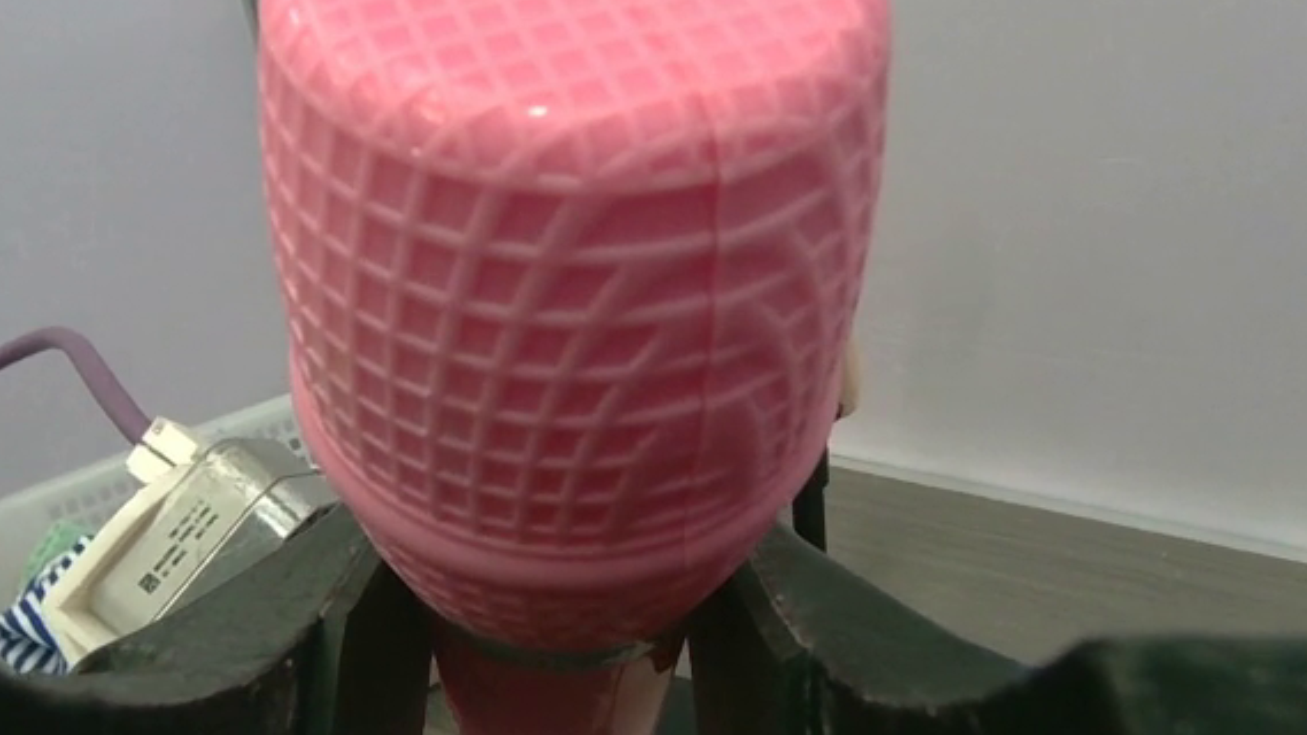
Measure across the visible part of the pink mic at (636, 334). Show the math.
Physical size ≈ 4.2 cm
Opposite edges: (292, 334), (846, 334)
Apparent size = 846 − 292 = 554 px
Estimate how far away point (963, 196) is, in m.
0.61
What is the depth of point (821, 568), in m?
0.10
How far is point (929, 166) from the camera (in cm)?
61.7
